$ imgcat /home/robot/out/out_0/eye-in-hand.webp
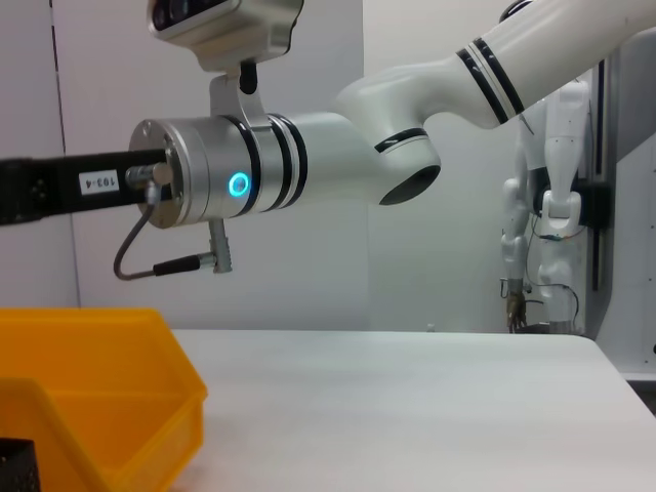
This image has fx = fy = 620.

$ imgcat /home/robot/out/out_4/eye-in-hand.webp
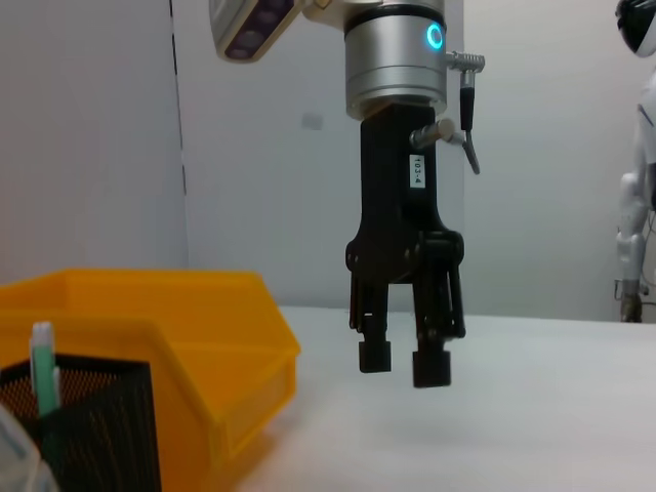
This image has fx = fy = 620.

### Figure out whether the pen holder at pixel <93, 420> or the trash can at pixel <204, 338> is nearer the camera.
The pen holder

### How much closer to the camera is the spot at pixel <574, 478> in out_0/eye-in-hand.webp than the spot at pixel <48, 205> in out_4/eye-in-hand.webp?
0.19 m

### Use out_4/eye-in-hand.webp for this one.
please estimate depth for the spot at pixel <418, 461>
0.42 m

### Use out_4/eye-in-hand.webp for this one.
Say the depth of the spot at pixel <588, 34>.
2.12 m

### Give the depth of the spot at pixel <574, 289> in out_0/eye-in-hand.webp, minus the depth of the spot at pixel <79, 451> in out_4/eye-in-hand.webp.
1.43 m

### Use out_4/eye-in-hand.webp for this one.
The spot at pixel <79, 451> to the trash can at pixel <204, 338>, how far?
0.23 m

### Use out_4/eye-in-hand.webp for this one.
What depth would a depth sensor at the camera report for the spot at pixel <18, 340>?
0.40 m

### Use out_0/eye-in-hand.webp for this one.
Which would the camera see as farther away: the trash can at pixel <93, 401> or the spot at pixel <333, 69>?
The spot at pixel <333, 69>

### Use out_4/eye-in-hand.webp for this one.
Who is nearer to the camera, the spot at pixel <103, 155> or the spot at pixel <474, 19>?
The spot at pixel <103, 155>

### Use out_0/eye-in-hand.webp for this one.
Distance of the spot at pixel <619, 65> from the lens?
1.75 m

